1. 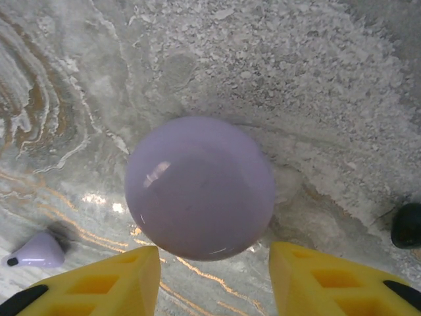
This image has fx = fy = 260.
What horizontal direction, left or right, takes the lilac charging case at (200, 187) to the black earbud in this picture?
right

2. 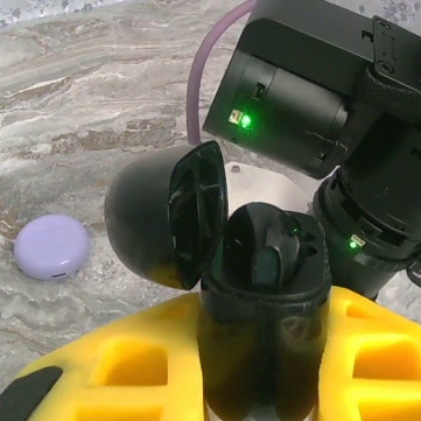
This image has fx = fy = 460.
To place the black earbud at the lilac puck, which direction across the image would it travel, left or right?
left

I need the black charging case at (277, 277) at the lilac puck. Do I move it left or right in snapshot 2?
left

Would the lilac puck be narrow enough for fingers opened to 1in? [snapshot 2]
no

